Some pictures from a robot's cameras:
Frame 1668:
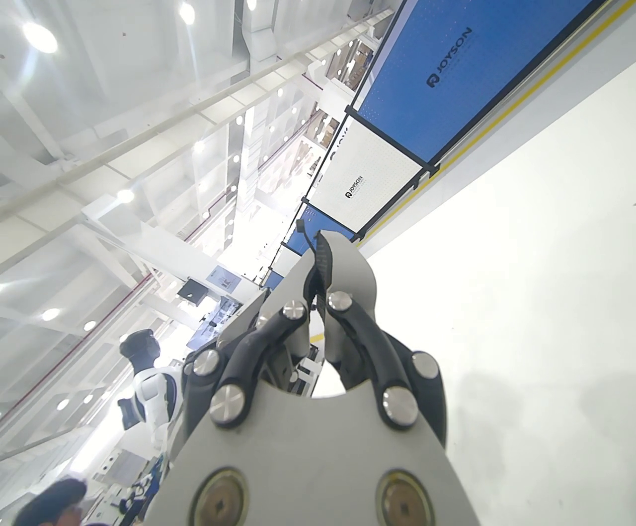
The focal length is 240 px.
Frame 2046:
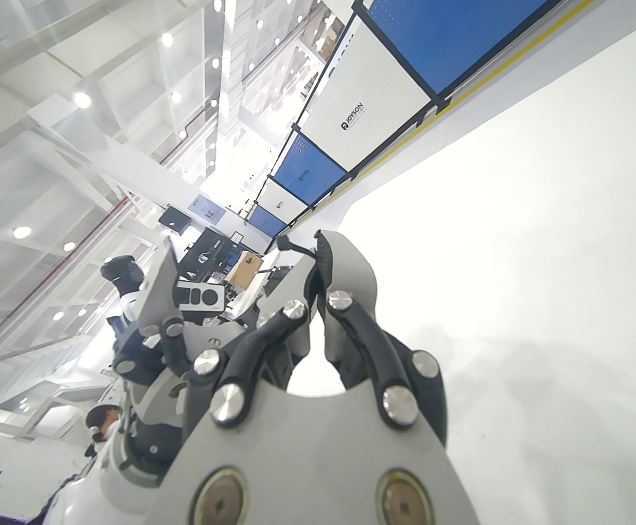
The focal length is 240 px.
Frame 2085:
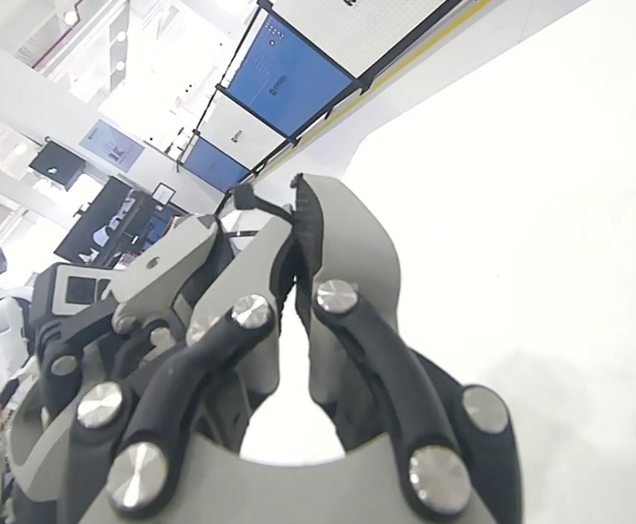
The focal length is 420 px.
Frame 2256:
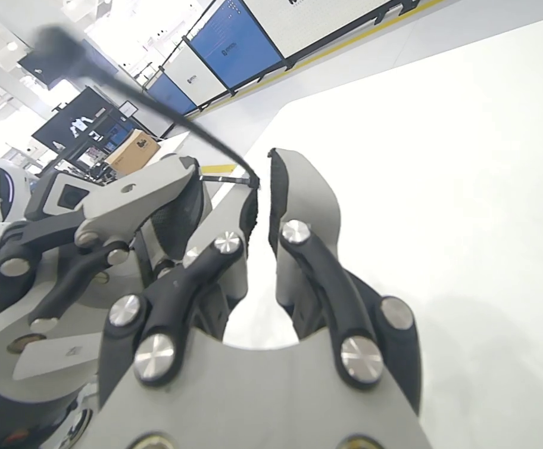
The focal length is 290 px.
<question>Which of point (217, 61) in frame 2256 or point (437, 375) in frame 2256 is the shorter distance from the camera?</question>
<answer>Point (437, 375) in frame 2256.</answer>
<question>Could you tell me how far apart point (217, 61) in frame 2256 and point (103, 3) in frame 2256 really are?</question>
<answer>Around 5.18m.</answer>
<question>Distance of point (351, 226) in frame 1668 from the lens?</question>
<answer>Point (351, 226) in frame 1668 sits about 3.19m away.</answer>
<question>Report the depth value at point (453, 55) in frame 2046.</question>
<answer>Its depth is about 1.74m.</answer>
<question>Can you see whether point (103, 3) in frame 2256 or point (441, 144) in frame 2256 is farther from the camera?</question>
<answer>Probably point (103, 3) in frame 2256.</answer>
